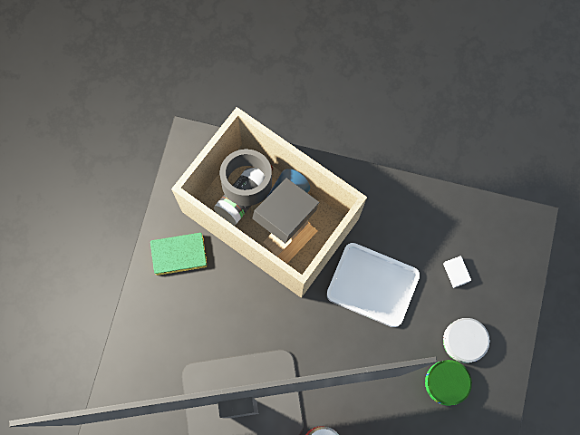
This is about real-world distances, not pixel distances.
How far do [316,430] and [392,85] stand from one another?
1.486 meters

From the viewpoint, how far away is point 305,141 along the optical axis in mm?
2602

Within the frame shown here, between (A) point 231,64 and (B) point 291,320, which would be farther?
(A) point 231,64

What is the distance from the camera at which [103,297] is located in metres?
2.474

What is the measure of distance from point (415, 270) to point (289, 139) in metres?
1.079

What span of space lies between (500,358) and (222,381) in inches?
21.51

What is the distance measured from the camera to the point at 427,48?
2.686 m

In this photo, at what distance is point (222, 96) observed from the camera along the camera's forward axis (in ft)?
8.652

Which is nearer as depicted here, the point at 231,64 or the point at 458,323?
the point at 458,323

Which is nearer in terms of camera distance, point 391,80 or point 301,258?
point 301,258

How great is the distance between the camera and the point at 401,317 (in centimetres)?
159.5

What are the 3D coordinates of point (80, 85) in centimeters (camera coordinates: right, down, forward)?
(-68.3, -42.9, 264.1)

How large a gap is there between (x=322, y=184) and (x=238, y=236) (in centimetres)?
20.6

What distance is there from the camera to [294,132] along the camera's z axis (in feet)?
8.561

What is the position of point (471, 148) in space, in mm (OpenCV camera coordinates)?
(583, -222, 2603)

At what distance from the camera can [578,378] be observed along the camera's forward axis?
2.430 meters

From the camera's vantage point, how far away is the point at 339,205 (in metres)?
1.613
